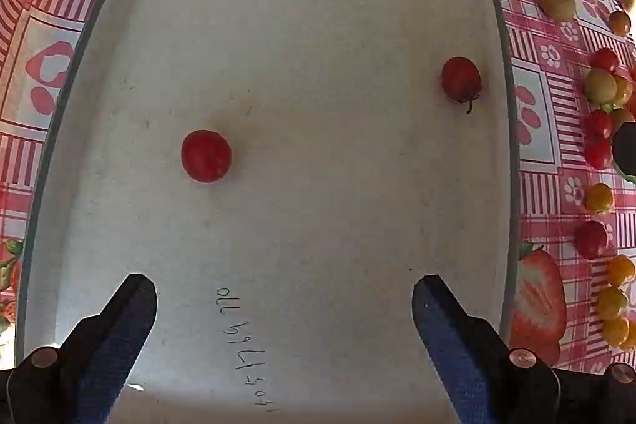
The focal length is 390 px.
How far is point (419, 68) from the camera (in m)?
0.192
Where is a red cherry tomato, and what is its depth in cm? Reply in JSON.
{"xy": [205, 150], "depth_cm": 16.2}
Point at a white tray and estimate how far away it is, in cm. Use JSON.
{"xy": [302, 35], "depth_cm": 19.3}
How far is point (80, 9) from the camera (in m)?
0.187
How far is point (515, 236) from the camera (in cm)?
14.6
